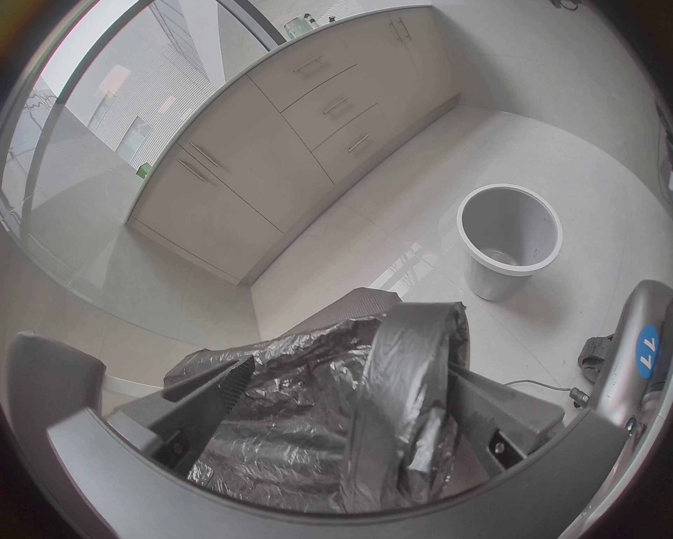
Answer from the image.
[INFO] farther one between pixel x=264, y=297 and pixel x=413, y=174: Pixel x=264, y=297.
[INFO] farther one between pixel x=292, y=308 and pixel x=494, y=299: Pixel x=292, y=308.
[INFO] farther one between pixel x=474, y=268 and pixel x=300, y=115: Pixel x=300, y=115.
[INFO] 3D dist pixel x=494, y=299 to pixel x=264, y=207: 97 cm.
[INFO] pixel x=264, y=207 camera depth: 81 cm.
